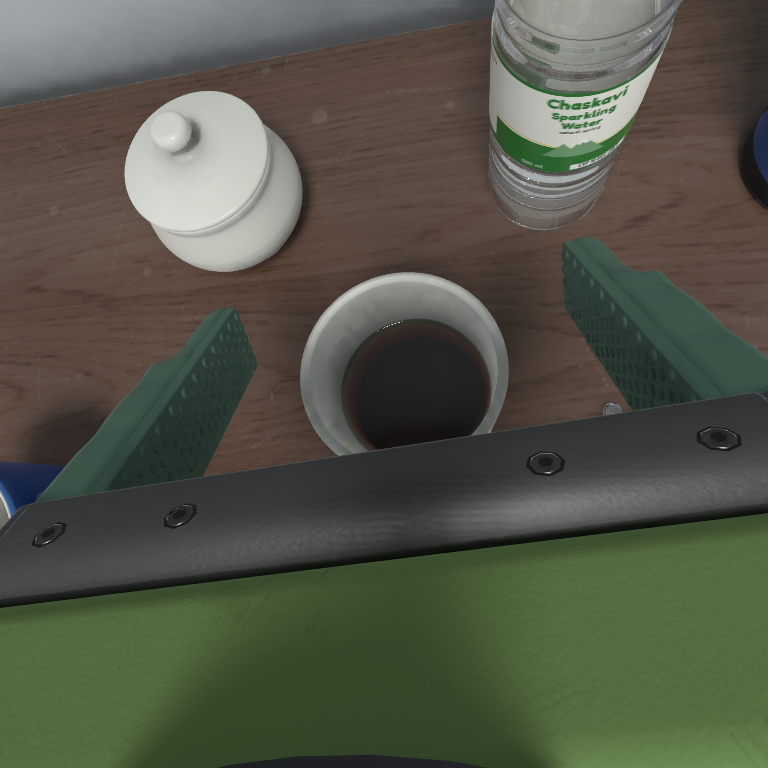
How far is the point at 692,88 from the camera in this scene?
303mm

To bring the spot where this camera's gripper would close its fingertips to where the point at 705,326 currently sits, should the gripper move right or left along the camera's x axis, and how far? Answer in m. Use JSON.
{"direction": "right", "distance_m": 0.060}

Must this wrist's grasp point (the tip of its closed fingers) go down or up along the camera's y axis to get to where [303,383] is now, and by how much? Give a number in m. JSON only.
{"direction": "down", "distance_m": 0.026}

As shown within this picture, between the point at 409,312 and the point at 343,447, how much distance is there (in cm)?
7.7

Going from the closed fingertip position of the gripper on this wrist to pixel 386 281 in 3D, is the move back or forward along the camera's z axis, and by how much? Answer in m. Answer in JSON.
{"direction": "forward", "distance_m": 0.027}

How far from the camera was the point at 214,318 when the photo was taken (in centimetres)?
17.7

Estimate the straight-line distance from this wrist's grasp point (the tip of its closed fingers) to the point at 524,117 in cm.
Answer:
10.2

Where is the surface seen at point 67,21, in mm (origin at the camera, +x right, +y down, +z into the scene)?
(-206, -236, 348)

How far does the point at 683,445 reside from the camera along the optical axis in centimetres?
6.5

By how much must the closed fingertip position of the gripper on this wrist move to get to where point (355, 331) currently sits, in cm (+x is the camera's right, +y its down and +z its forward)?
(-1.8, 0.3, 5.7)

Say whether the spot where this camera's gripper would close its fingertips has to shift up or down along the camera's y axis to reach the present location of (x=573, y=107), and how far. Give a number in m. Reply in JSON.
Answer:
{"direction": "up", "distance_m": 0.078}

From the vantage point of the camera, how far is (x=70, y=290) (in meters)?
0.350

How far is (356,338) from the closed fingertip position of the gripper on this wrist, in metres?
0.066

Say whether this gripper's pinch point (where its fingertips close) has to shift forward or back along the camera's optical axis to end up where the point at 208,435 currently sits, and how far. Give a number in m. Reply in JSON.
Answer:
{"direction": "back", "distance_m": 0.033}

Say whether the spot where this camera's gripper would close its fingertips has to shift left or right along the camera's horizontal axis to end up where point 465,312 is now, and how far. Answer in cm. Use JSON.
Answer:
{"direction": "right", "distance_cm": 2.8}

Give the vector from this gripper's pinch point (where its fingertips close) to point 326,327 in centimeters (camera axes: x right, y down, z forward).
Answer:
(-2.8, 0.4, 3.0)

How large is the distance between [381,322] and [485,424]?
3.17 inches

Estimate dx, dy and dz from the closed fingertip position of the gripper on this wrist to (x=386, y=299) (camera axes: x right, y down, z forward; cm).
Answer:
(-0.4, -1.0, 4.2)

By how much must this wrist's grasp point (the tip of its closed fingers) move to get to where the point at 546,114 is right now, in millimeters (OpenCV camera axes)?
(58, -79, 23)

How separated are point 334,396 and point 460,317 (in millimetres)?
66
